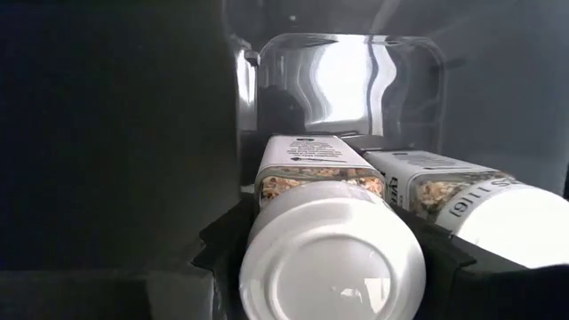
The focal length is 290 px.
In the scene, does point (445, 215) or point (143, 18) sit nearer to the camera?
point (445, 215)

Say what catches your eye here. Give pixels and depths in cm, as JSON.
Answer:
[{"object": "white-lidded jar", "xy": [333, 259], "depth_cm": 6.3}]

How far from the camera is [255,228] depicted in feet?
0.239

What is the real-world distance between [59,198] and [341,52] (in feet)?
0.690

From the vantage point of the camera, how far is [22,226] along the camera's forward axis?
0.192m

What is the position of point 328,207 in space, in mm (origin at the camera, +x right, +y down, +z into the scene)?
(9, 11, 64)

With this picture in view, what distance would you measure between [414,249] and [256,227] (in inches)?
1.49

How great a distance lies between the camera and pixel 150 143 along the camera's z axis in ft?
0.615

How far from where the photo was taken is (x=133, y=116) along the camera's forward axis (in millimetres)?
185

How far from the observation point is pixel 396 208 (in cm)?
9.4

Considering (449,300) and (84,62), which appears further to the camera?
(84,62)

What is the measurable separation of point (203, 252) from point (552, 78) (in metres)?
0.243

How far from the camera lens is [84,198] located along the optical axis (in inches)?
7.51

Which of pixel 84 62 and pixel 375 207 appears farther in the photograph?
pixel 84 62

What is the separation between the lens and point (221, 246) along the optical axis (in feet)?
0.232

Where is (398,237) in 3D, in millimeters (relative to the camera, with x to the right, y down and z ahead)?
(25, 18, 65)

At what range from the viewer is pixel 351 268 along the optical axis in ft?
0.208

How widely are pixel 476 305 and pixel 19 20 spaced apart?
0.261m
